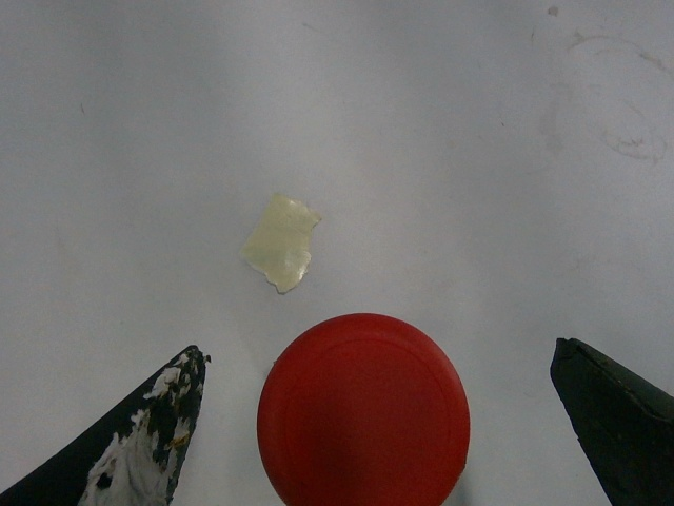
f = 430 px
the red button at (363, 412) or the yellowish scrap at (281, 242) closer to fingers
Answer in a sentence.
Of the red button at (363, 412) and the yellowish scrap at (281, 242), the manipulator's fingertips sit nearer to the red button.
